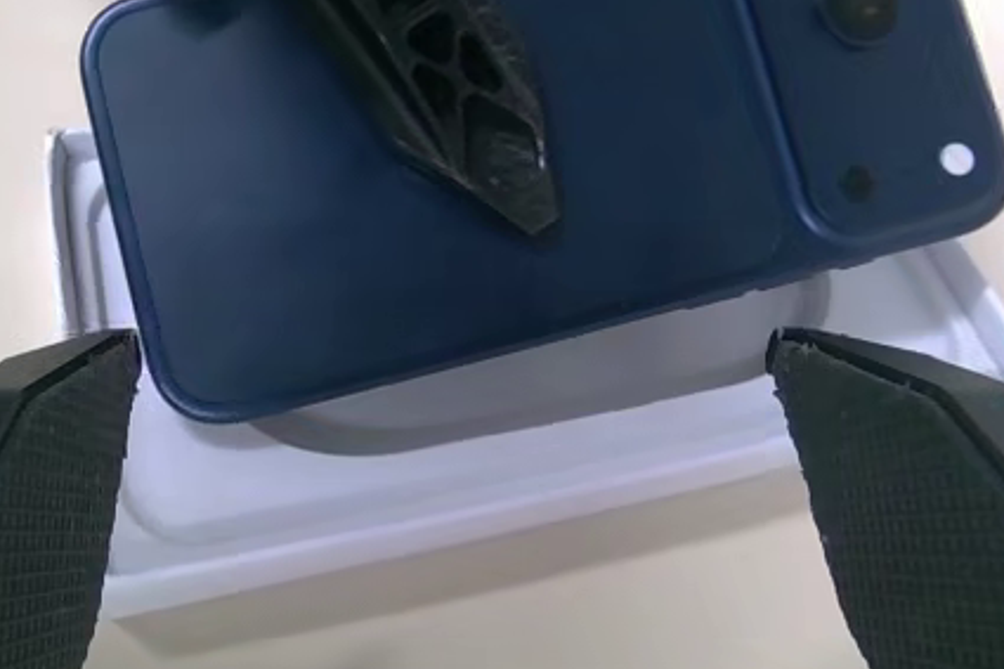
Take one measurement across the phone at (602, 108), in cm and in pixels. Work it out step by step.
True size ≈ 14.9 cm
Edge pixels: (117, 226), (964, 21)
Size in pixels = sqrt((964 - 117)^2 + (226 - 21)^2) = 871 px
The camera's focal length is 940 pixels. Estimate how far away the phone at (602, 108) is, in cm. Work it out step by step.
Distance = focal length * true size / size in pixels = 940 * 14.9 / 871 = 16.1 cm
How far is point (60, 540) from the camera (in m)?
0.077
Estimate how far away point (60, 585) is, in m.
0.077
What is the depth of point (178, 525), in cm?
15.6
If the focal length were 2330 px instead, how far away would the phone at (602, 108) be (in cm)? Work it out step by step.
Distance = focal length * true size / size in pixels = 2330 * 14.9 / 871 = 39.9 cm
